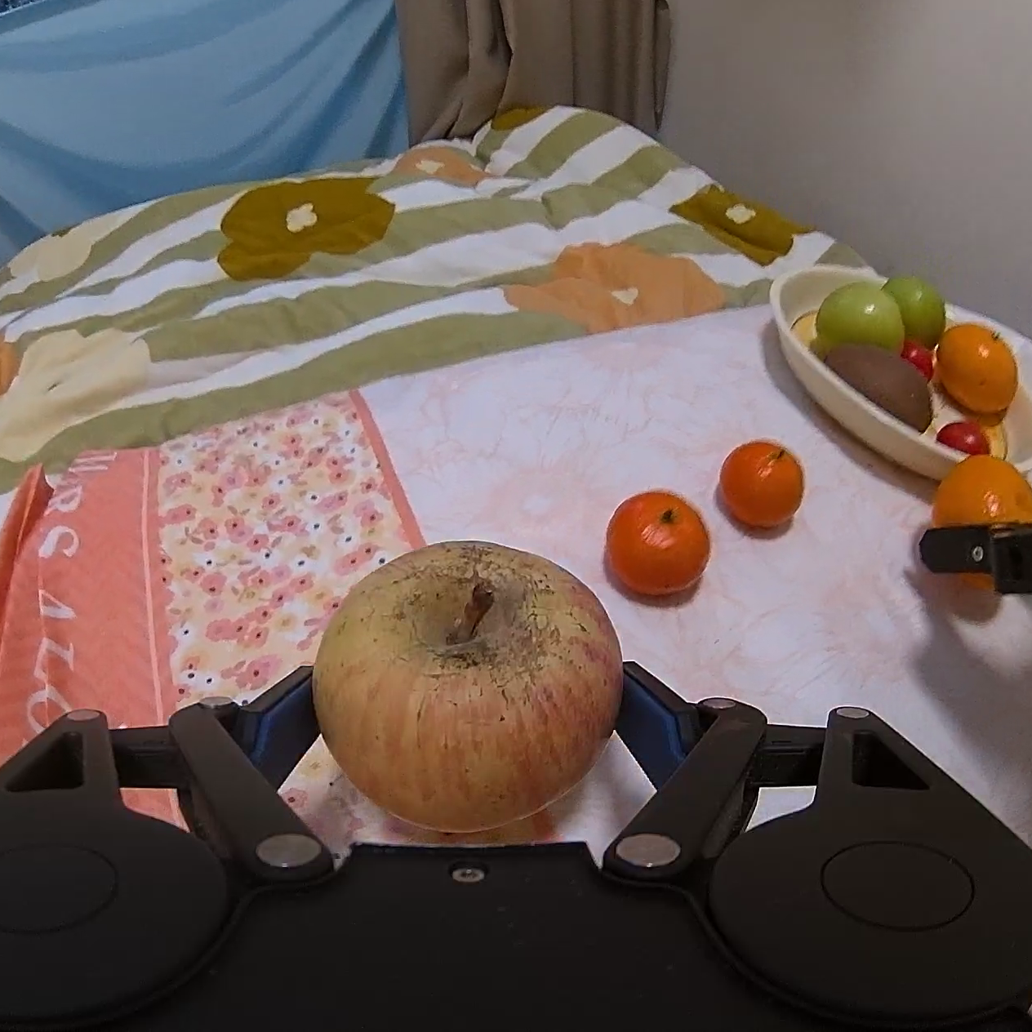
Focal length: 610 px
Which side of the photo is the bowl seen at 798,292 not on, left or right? left
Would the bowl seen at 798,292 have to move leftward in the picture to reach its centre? yes
